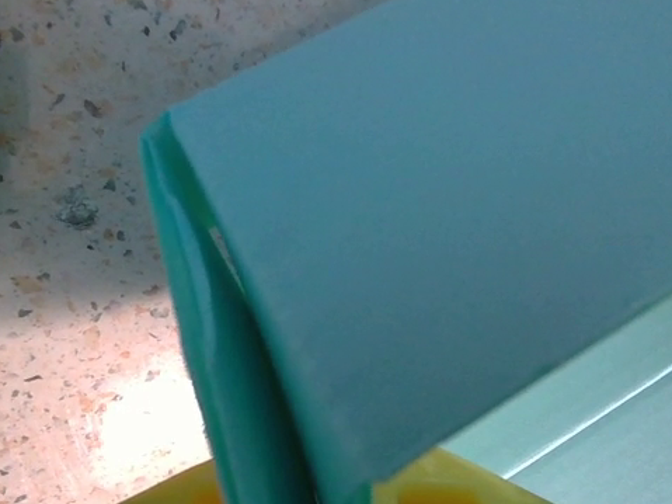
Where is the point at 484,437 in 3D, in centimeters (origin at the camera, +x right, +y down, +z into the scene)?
(4.5, 5.6, 16.4)

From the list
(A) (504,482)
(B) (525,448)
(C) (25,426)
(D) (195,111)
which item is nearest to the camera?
(A) (504,482)

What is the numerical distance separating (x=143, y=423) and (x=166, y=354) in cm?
1.8

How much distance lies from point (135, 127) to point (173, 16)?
0.073ft

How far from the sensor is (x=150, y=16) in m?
0.102

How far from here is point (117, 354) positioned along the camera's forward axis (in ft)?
0.390

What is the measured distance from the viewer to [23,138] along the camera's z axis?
10.1cm

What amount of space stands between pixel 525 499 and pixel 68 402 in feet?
0.319

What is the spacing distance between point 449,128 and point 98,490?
0.114 metres

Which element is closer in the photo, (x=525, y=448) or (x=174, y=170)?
(x=174, y=170)

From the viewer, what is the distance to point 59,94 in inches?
3.96

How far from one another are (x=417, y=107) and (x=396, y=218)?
21 mm

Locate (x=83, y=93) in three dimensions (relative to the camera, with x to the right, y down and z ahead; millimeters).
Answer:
(-48, -30, 102)

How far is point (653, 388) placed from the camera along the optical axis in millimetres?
181

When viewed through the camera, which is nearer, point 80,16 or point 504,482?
point 504,482

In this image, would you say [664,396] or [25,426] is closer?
[25,426]

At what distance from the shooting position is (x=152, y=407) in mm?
125

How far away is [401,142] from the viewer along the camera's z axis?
0.276 feet

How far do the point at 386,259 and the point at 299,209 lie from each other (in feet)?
0.049

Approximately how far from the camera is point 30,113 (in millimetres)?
100

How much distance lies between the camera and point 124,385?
121mm

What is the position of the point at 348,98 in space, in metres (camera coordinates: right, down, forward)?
(0.002, -0.025, 0.090)

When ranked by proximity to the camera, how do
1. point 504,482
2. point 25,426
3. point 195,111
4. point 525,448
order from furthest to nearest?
1. point 525,448
2. point 25,426
3. point 195,111
4. point 504,482
